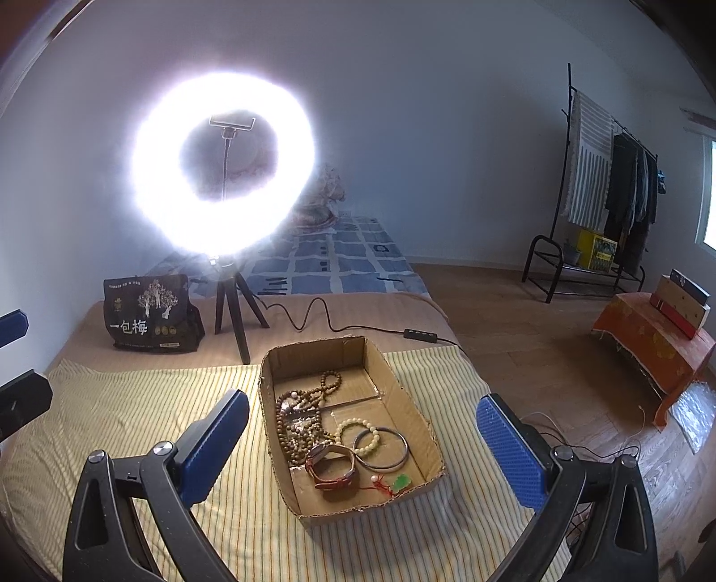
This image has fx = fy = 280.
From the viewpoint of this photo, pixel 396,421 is 36.0 cm away.
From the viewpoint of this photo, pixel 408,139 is 142.1 cm away.
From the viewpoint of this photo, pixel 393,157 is 148.0 cm away.
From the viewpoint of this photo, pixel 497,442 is 8.4 cm away.
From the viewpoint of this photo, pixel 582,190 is 124.5 cm away.
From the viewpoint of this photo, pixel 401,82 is 121.4 cm away.
